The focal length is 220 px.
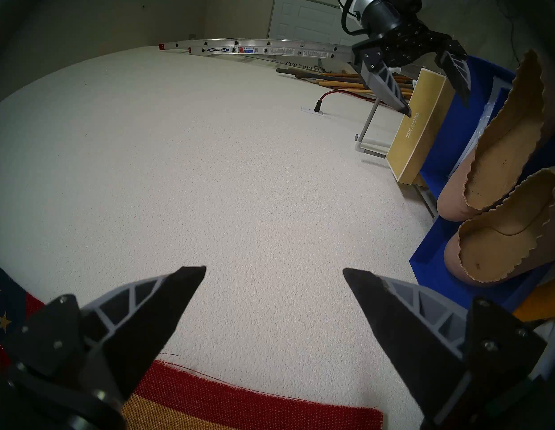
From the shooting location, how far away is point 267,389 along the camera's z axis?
23.3cm

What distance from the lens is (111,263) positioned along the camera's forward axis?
30.4cm

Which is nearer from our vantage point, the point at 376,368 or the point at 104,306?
the point at 104,306

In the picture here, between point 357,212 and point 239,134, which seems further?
point 239,134

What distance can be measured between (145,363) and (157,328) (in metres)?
0.01

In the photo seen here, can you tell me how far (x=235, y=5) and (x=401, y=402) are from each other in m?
4.93

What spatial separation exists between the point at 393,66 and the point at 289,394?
44.9 centimetres

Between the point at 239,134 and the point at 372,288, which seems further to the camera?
the point at 239,134

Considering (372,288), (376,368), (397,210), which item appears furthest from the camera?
(397,210)

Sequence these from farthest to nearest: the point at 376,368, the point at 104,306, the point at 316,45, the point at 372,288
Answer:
the point at 316,45
the point at 376,368
the point at 372,288
the point at 104,306

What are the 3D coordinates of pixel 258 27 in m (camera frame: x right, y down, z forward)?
(-0.318, -3.312, 3.380)

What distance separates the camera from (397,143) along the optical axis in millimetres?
611

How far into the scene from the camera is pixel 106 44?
154.3 centimetres

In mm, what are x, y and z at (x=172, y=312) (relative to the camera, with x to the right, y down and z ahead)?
(-43, 40, 83)

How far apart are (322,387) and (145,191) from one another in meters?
0.47

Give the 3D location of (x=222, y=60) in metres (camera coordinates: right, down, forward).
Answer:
(-0.504, -1.442, 1.853)

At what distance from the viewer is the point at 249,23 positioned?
334.2 cm

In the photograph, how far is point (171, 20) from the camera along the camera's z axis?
7.804 feet

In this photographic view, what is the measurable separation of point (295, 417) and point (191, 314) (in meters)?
0.18

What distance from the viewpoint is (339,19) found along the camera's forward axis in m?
3.10

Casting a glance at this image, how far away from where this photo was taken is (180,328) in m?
0.27

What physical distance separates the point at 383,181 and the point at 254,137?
1.455 ft

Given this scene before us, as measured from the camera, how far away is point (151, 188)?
0.44 meters
